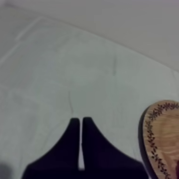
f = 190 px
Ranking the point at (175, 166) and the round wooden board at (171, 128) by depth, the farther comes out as the round wooden board at (171, 128).
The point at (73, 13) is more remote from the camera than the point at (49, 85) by 22.3cm.
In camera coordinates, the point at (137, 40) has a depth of 63.9cm.
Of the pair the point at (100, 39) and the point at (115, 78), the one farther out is the point at (100, 39).
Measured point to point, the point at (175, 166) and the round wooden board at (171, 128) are 11.0cm apart.
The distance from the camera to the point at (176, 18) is 55.6cm.
